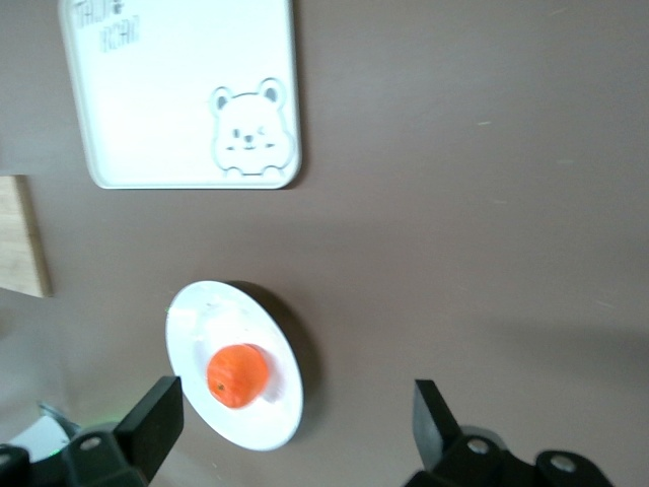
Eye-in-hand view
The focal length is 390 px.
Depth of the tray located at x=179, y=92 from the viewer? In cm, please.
46.6 centimeters
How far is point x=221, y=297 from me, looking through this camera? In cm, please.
47.9 centimeters
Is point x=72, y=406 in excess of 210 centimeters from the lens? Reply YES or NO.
NO
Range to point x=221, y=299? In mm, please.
483 millimeters
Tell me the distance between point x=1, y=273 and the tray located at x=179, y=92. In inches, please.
27.9 inches
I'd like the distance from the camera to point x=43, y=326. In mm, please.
838 millimeters
